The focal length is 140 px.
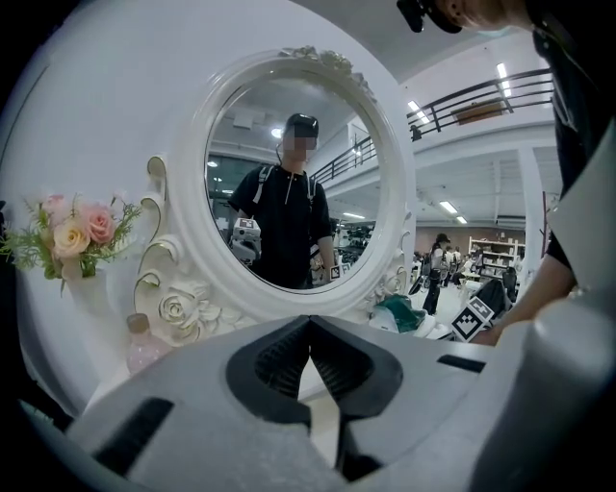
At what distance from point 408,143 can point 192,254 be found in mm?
805

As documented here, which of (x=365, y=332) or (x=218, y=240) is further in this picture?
(x=218, y=240)

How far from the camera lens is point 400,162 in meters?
0.358

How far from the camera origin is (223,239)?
0.214 m

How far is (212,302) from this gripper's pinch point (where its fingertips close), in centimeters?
18.6

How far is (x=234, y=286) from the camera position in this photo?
20.1cm

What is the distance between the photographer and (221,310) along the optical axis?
0.206 m

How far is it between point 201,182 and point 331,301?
1.051ft

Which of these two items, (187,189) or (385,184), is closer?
(187,189)

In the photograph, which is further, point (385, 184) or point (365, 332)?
point (385, 184)

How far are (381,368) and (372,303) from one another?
0.347m

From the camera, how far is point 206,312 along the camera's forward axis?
0.193 meters

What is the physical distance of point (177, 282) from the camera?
171 mm

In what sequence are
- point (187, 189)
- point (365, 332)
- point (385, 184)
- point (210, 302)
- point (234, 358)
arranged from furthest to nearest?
1. point (385, 184)
2. point (210, 302)
3. point (187, 189)
4. point (365, 332)
5. point (234, 358)

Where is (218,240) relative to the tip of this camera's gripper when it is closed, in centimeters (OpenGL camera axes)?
(-14.2, 6.0, -9.0)

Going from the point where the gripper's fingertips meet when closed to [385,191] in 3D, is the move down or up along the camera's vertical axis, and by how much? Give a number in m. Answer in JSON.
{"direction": "up", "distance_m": 0.217}

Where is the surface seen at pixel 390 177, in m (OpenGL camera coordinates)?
(0.248, 0.205, -0.379)

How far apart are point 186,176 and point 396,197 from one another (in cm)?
48.5

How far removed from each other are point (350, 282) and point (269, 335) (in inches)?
11.53

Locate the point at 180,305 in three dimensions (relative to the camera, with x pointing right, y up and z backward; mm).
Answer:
(-186, -88, -163)

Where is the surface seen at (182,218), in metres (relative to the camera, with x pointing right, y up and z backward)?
(-0.174, 0.037, -0.163)

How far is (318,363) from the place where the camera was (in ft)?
0.295

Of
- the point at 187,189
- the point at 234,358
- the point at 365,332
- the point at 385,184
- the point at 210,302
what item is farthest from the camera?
the point at 385,184

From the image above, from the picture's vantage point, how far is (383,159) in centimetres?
38.1

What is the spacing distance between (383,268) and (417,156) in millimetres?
2820

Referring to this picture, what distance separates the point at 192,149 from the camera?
0.161 meters

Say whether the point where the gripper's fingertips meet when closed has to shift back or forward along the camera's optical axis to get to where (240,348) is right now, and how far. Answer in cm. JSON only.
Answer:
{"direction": "back", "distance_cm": 5.0}
